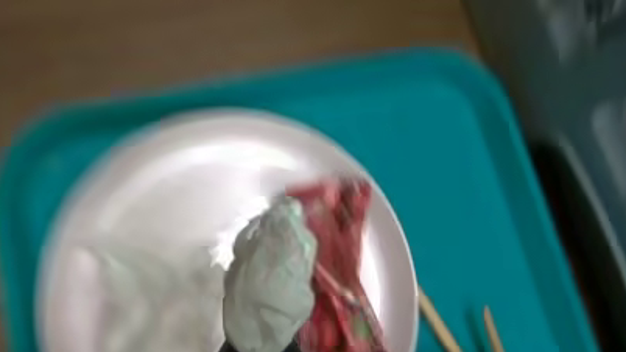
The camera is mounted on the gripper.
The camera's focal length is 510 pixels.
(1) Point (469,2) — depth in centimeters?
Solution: 36.3
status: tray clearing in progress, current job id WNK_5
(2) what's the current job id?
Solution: WNK_5
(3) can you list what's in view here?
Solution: there's a white plate with crumpled white tissues and a red wrapper on it, a teal tray, some thin wooden sticks and a dark grey object at the side.
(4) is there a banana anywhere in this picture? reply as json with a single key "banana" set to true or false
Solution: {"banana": false}
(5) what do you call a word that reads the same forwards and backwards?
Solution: a palindrome
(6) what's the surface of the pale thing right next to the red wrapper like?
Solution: crumpled and wrinkly
